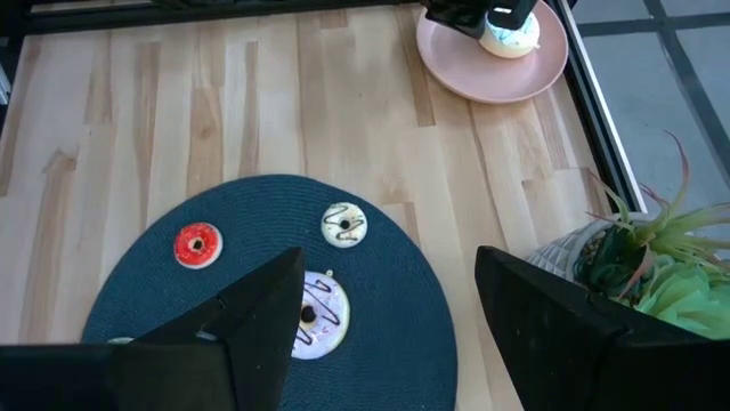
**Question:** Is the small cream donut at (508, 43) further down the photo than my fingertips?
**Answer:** no

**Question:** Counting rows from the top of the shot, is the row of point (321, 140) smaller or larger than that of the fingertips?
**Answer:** smaller

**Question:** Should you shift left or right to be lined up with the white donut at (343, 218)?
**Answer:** left

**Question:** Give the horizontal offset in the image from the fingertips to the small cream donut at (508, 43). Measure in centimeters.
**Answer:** right by 17.0 cm

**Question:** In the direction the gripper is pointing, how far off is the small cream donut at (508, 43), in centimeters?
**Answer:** around 40.5 cm

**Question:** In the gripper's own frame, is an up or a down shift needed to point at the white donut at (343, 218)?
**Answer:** down

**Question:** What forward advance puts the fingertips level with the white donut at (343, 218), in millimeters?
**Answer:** around 277 mm

